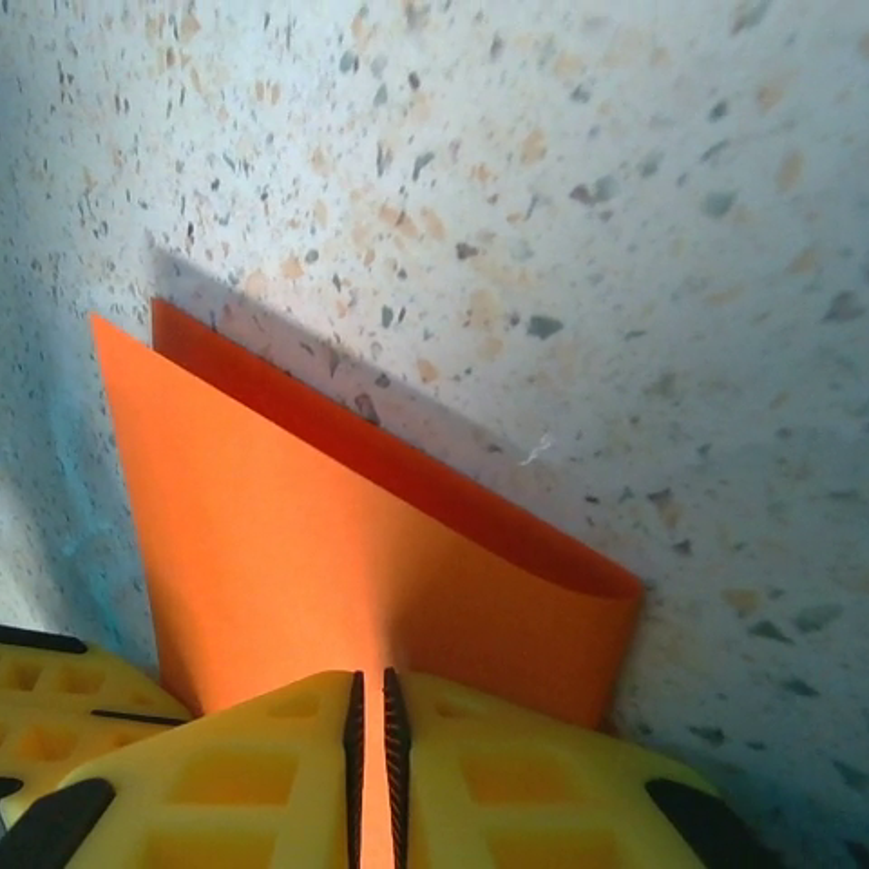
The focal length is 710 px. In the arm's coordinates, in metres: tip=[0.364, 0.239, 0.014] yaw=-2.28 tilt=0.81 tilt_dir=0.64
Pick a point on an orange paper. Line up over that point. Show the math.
Orange paper: pixel (312, 544)
Going straight down, the gripper lands at: (400, 689)
Offset right in the picture ≈ -0.016 m
Offset up in the picture ≈ 0.016 m
Picture right, in the arm's axes = (cos(yaw), sin(yaw)) = (cos(-2.28), sin(-2.28)) = (-0.651, -0.759)
Picture up, in the arm's axes = (-sin(yaw), cos(yaw)) = (0.759, -0.651)
Move = offset right × picture right + offset up × picture up = -0.016 × (-0.651, -0.759) + 0.016 × (0.759, -0.651) = (0.023, 0.002) m
Target = tip + move = (0.364, 0.239) + (0.023, 0.002) = (0.387, 0.241) m
Distance to move = √(0.023² + 0.002²) = 0.023 m
Already lined up (within 0.02 m)? 0.023 ≥ 0.02, so no
